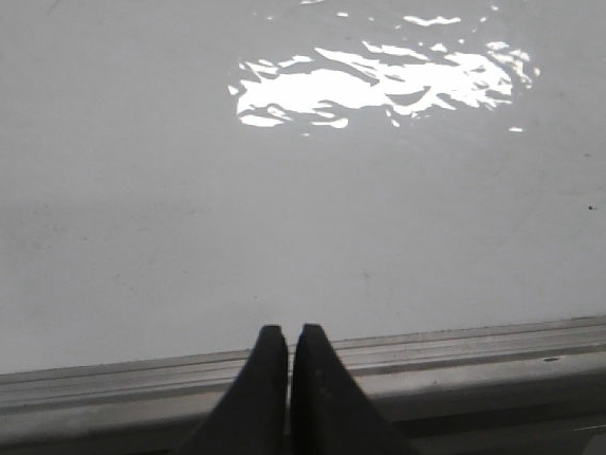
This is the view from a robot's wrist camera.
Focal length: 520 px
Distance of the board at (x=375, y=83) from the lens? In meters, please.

Roughly 0.195 m

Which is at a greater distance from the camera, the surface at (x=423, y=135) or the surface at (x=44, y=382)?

The surface at (x=423, y=135)

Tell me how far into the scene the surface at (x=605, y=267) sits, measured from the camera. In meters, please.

Roughly 0.192 m

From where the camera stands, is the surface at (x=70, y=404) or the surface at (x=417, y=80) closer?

The surface at (x=70, y=404)

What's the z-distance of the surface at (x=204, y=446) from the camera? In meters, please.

Roughly 0.070 m

